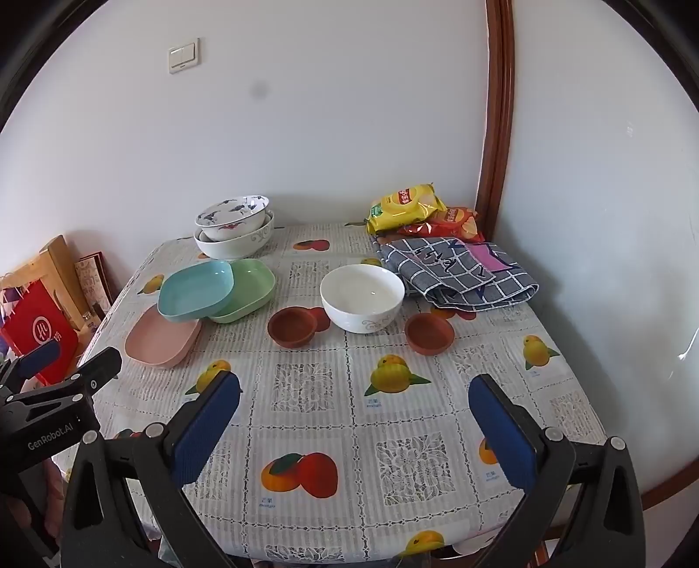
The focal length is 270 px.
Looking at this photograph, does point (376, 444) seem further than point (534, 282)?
No

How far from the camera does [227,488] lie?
0.22m

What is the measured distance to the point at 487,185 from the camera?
25.94 inches

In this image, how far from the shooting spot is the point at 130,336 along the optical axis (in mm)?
343

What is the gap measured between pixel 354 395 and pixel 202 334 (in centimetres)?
27.2

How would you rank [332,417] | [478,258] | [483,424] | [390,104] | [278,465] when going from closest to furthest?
1. [483,424]
2. [278,465]
3. [332,417]
4. [478,258]
5. [390,104]

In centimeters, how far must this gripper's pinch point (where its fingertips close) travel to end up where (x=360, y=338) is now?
26.6

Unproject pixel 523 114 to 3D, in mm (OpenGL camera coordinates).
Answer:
(428, 465, -463)

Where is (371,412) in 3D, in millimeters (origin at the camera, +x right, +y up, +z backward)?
(20, -137, -301)

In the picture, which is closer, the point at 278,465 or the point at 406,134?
the point at 278,465

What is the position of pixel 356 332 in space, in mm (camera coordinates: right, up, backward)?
(2, -48, -377)

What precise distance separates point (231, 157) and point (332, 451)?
26.61 inches

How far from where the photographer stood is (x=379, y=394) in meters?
0.32

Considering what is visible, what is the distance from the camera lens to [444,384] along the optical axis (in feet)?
1.08

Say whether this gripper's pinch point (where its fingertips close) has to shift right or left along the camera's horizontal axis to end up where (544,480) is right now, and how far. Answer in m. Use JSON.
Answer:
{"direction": "right", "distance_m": 0.049}

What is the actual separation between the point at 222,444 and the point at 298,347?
6.70 inches

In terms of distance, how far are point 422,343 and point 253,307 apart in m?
0.27

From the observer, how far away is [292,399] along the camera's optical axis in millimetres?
313

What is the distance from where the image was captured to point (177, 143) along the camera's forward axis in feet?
1.67

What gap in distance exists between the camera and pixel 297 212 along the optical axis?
688mm

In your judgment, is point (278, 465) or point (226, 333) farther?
point (226, 333)

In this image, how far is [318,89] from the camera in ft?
1.63

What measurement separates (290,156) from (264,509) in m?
0.70

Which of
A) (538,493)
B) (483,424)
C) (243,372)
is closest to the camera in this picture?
(538,493)

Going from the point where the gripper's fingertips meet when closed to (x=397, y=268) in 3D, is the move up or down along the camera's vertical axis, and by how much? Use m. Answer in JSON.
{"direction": "up", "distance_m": 0.088}

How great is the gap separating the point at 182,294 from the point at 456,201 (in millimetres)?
740

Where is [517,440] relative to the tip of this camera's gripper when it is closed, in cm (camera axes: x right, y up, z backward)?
(5.1, -0.9, 6.3)
